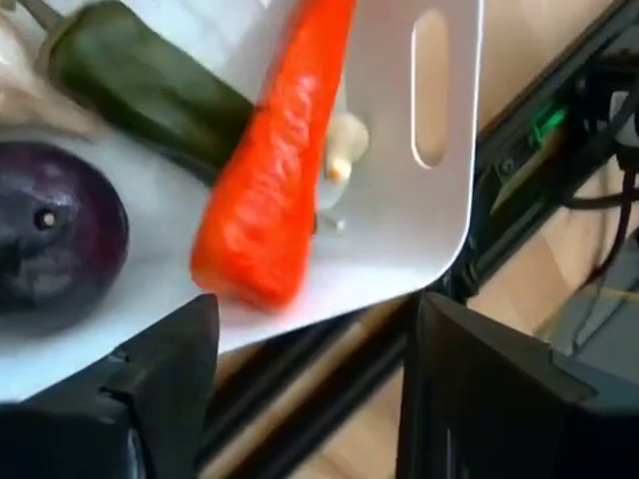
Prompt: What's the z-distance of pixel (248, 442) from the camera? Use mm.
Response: I'd say 251 mm.

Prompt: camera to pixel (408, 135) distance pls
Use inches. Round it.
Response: The depth is 7 in.

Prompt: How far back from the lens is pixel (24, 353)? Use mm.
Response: Looks like 135 mm.

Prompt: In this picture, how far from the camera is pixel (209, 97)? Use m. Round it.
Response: It's roughly 0.16 m from the lens.

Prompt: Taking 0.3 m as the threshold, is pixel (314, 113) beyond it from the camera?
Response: No

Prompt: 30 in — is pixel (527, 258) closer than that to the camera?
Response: Yes

